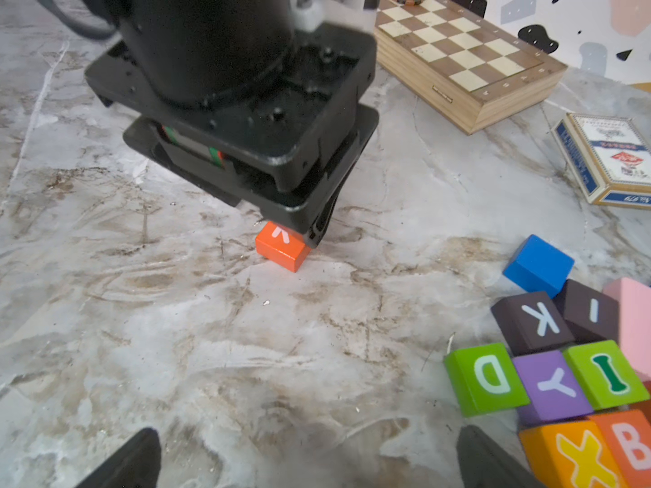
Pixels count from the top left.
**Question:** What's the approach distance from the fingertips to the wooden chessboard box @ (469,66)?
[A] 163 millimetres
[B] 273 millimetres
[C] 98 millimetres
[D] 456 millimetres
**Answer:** [B]

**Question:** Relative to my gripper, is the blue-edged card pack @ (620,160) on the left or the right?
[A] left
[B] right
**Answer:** [B]

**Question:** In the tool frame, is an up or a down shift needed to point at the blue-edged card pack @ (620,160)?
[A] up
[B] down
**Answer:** [A]

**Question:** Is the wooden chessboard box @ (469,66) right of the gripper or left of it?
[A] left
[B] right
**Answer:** [B]

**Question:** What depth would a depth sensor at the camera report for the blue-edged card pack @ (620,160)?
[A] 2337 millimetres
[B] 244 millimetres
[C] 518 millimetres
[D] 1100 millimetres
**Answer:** [B]

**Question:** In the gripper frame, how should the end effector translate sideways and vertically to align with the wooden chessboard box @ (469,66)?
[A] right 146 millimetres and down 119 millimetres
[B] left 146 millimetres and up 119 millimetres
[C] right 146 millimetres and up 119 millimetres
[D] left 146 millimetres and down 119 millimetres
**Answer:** [C]

